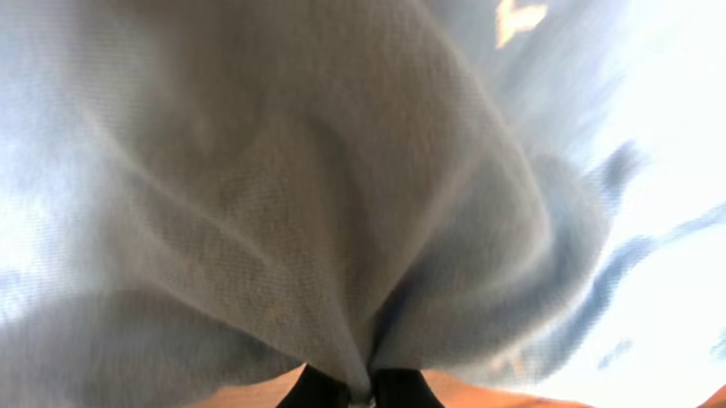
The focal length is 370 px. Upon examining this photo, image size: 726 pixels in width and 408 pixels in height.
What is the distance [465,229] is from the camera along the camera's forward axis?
0.09 meters

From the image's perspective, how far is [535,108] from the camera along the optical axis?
89 mm

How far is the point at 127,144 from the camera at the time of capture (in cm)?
8.3

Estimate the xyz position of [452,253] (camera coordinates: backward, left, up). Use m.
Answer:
(-0.094, -0.022, -0.012)

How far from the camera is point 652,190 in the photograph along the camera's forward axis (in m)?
0.10

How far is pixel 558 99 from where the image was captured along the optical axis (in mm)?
88

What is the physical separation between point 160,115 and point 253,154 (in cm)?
2.2

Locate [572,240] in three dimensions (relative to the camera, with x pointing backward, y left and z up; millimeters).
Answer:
(-101, -57, -10)

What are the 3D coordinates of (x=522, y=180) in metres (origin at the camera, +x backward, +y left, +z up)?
(-0.092, -0.040, 0.006)

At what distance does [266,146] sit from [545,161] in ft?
0.23

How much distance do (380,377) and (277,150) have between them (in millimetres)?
51

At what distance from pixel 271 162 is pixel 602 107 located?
3.18 inches

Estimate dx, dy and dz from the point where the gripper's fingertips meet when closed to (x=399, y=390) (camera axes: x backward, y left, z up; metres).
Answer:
(0.036, -0.007, 0.004)

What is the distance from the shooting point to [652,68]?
86 mm

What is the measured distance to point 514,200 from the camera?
0.09 metres

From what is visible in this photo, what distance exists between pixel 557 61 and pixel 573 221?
4.2cm

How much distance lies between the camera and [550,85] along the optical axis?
0.09 m

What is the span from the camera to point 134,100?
0.262 feet

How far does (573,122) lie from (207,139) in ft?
0.29
